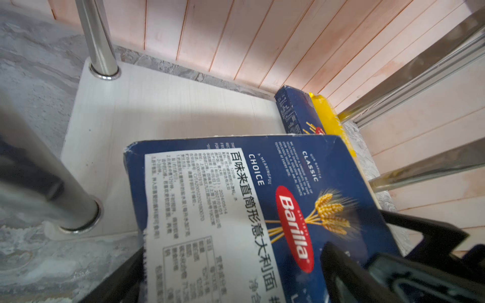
gripper axis vs the blue Barilla pack at column 241, row 204: inside 1 centimeter? Write 1 for yes and 0 for no.
Answer: 0
Tell me the distance from the camera to the blue Barilla pack at column 241, row 204.
Answer: 9.7 centimeters
